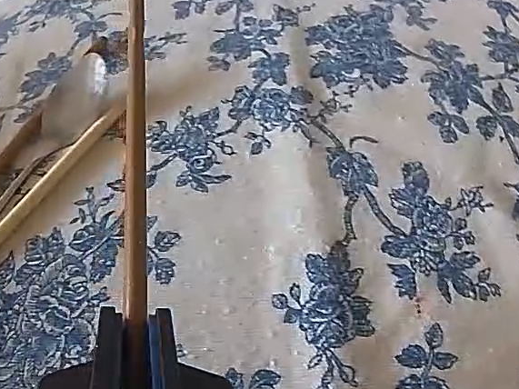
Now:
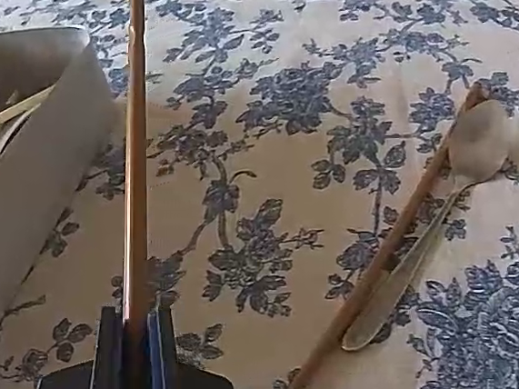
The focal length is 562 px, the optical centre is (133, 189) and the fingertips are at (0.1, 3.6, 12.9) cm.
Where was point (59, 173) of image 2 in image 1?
out of view
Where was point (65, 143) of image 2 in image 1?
out of view
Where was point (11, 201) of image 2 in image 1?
out of view
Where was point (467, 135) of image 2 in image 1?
[61, 95]
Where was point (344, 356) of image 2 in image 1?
out of view
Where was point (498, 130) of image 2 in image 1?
[85, 84]
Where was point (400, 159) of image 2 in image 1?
out of view
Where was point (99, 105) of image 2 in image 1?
out of view
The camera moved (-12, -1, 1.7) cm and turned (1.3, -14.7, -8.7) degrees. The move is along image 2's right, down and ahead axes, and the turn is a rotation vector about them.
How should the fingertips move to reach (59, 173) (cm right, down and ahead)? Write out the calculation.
Same point in image 1: out of view, so can't triangulate
Estimated depth ≈ 27.3 cm
Right of the camera = (x - centre x) · depth / focal length = (59 - 133) · 27.3 / 562 = -3.6 cm
Down from the camera = (y - centre y) · depth / focal length = (173 - 189) · 27.3 / 562 = -0.8 cm
Offset = (right, down, depth) - fingertips = (-3.6, -0.8, 27.3) - (0.1, 3.6, 12.9) = (-3.7, -4.4, 14.4) cm
Would the fingertips close on that exact spot? no
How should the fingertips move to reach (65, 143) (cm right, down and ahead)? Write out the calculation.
Same point in image 1: out of view, so can't triangulate
Estimated depth ≈ 27.6 cm
Right of the camera = (x - centre x) · depth / focal length = (65 - 133) · 27.6 / 562 = -3.3 cm
Down from the camera = (y - centre y) · depth / focal length = (143 - 189) · 27.6 / 562 = -2.3 cm
Offset = (right, down, depth) - fingertips = (-3.3, -2.3, 27.6) - (0.1, 3.6, 12.9) = (-3.4, -5.9, 14.7) cm
Would the fingertips close on that exact spot? no
